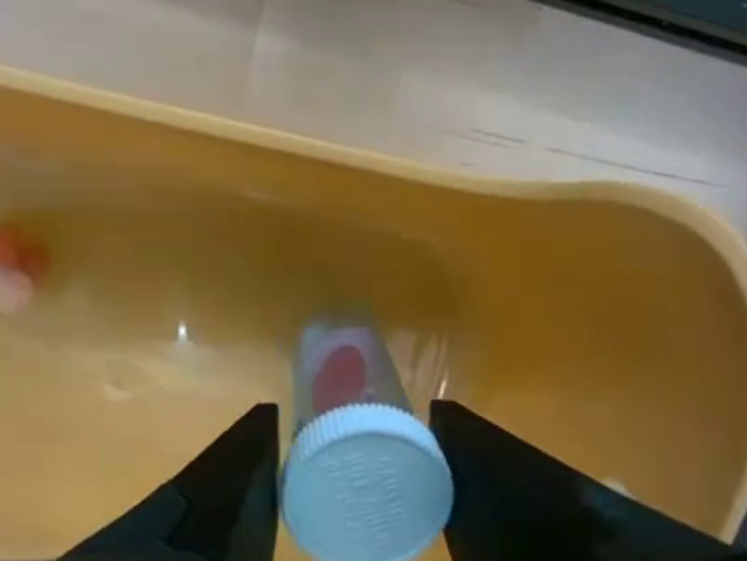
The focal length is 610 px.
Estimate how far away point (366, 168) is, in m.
0.101
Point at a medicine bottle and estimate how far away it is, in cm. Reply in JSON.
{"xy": [357, 463], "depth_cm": 9.0}
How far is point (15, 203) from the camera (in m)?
0.142
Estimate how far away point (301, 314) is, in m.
0.153
